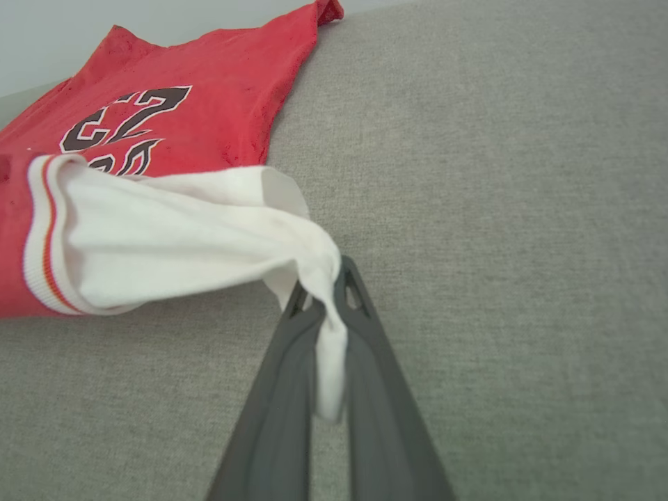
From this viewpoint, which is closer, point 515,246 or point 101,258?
point 101,258

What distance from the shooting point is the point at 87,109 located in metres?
0.307

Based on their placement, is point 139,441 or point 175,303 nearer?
point 139,441

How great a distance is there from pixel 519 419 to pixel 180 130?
0.847ft

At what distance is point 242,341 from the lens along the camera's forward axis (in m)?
0.152

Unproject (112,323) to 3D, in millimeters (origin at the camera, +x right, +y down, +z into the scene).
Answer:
(-112, 37, 167)

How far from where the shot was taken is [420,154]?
7.43 inches

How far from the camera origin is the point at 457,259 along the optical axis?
5.99 inches

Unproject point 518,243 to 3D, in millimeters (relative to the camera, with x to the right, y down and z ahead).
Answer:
(82, -3, 151)

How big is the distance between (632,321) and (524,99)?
13.8 cm

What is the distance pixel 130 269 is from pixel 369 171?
0.418 ft

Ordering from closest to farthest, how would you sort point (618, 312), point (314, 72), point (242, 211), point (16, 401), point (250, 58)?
point (242, 211) → point (618, 312) → point (16, 401) → point (314, 72) → point (250, 58)

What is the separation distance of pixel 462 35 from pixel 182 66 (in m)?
0.256

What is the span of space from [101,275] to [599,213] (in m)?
0.200

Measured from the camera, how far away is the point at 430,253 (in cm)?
15.6

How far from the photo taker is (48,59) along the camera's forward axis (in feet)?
1.915

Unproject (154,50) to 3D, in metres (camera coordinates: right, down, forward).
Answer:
(-0.215, -0.241, 0.393)

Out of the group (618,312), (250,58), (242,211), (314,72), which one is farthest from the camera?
(250,58)

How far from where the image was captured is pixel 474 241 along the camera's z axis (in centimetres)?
15.5

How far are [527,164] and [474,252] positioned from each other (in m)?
0.061

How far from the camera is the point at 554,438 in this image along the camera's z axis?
0.377 ft

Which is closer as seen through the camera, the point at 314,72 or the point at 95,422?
the point at 95,422

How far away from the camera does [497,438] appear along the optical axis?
0.118 metres
